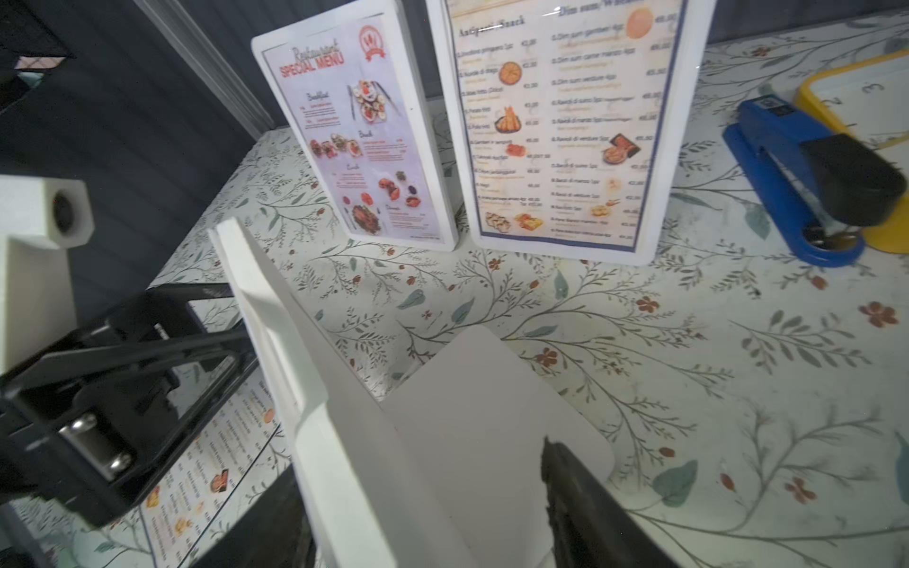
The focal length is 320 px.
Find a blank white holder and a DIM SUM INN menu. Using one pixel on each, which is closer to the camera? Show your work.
Blank white holder: pixel (446, 421), depth ≈ 26.3 cm
DIM SUM INN menu: pixel (563, 72), depth ≈ 21.8 cm
Comparison: 21.8 < 26.3
Answer: DIM SUM INN menu
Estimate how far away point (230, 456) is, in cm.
33.1
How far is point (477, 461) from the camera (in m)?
0.24
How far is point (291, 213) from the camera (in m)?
0.53
